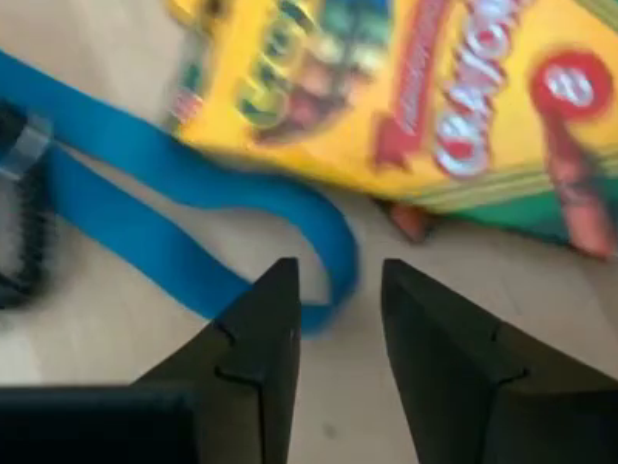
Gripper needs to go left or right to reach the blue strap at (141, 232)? To grasp the blue strap at (141, 232), the jaws have to slide left.
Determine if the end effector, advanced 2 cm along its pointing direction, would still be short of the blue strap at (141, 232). yep
